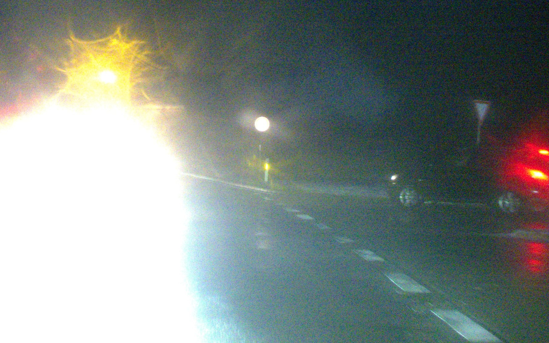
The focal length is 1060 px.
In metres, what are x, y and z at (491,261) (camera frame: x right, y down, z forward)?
(3.09, 1.28, 15.03)

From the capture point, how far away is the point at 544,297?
11.2 meters

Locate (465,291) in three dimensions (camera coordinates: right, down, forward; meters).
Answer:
(2.09, 1.31, 11.58)

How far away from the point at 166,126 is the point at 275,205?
2561 centimetres

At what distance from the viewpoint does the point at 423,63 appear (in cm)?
3111

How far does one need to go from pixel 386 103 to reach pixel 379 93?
2.81ft

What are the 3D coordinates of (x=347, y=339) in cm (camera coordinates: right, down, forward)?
(59, 135, 857)

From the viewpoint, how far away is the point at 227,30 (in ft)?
180

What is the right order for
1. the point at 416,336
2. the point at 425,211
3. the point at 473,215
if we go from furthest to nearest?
the point at 473,215
the point at 425,211
the point at 416,336

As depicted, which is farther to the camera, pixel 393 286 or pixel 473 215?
pixel 473 215

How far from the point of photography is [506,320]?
9.64 meters

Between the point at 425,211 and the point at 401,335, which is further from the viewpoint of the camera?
the point at 425,211

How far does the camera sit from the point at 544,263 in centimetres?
1504

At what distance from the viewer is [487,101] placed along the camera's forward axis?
30827 millimetres

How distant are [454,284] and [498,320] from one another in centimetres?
253

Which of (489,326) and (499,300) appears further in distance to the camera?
(499,300)

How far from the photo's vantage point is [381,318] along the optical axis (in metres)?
9.66

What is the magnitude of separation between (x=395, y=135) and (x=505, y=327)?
160 ft

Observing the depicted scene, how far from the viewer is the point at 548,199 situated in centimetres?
2519

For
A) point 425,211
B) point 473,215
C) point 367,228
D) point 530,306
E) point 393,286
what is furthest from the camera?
point 473,215

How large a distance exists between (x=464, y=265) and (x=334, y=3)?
41.2m

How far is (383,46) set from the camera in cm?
7781

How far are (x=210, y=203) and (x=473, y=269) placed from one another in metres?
31.7
